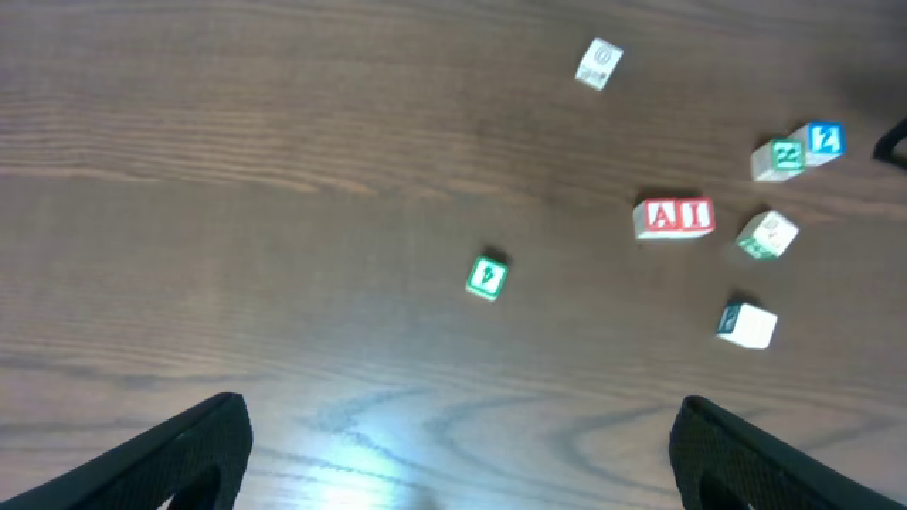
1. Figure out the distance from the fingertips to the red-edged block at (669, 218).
37.3 centimeters
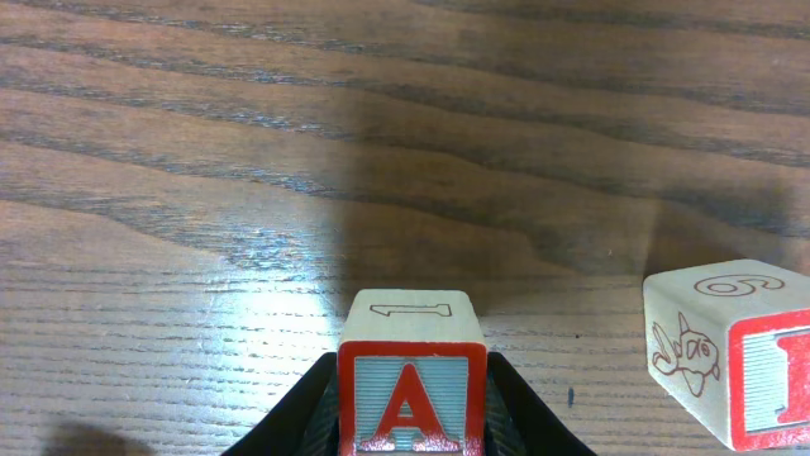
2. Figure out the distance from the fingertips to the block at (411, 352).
1.8 centimeters
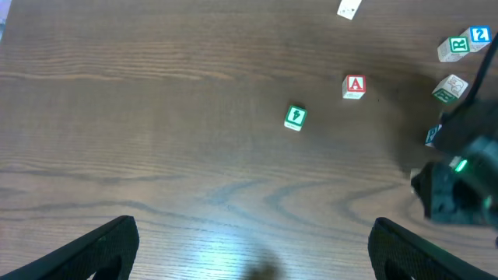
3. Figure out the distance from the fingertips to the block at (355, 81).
38.7 centimeters
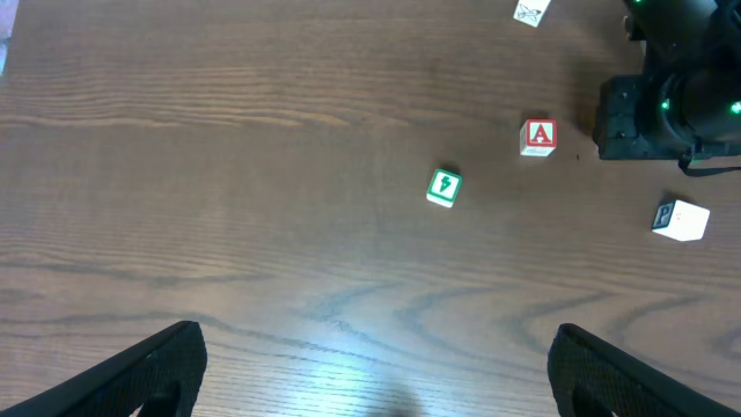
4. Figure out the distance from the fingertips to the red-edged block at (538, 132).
35.7 centimeters
